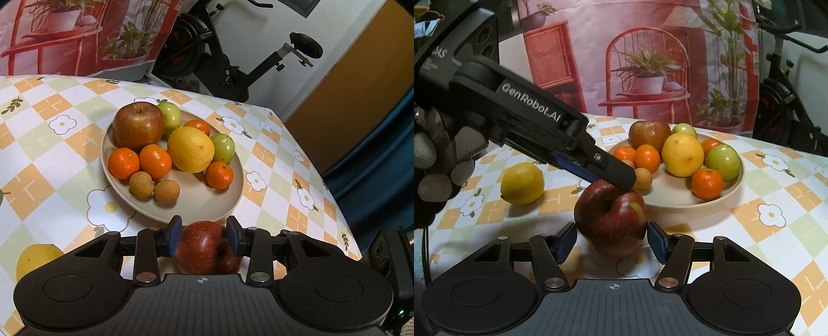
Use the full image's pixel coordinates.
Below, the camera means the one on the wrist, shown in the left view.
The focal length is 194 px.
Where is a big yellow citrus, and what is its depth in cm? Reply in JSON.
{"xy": [190, 149], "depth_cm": 22.1}
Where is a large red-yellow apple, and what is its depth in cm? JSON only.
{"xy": [138, 125], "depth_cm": 20.3}
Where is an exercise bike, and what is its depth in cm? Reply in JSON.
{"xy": [228, 67], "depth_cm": 92.4}
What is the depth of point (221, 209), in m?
0.235
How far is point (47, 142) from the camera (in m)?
0.190
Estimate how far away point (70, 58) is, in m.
0.550
